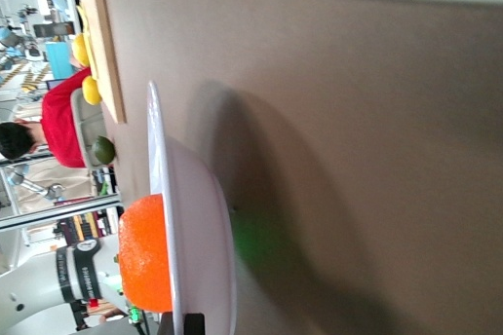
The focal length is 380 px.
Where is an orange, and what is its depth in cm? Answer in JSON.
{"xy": [145, 251], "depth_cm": 20.3}
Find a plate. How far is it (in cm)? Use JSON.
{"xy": [188, 251], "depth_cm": 15.7}
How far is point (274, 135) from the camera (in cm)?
17.6
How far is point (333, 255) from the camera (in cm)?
15.1
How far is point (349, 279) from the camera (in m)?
0.144
